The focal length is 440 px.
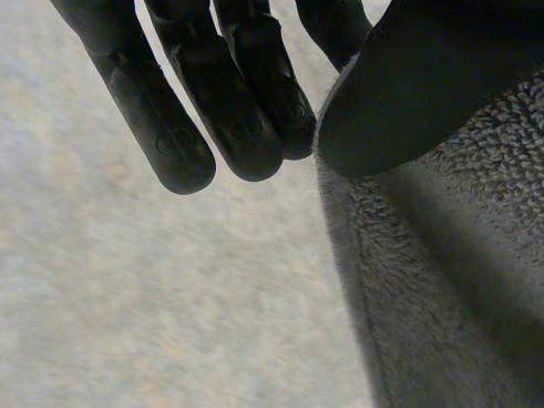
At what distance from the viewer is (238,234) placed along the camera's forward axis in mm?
528

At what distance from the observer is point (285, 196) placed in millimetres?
538

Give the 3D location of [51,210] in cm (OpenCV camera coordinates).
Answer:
(-25.0, 0.6, 51.1)

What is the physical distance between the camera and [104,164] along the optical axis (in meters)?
0.52

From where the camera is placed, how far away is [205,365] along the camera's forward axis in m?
0.51

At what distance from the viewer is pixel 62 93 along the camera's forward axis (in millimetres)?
525

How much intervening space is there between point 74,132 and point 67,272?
0.16 meters

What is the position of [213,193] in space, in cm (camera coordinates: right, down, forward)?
(-7.0, -1.3, 53.0)

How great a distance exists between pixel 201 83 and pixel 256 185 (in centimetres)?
40.8

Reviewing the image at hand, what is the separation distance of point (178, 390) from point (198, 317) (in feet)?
0.27

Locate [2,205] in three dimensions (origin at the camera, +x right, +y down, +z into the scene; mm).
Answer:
(-301, 1, 507)

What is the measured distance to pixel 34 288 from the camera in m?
0.50

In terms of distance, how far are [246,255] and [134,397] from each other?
0.20 m

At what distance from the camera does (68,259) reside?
0.51m

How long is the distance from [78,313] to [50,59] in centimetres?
29.9

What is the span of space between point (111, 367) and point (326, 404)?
249 mm

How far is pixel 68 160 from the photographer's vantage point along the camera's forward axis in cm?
51.8

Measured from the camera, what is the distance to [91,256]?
0.51 metres
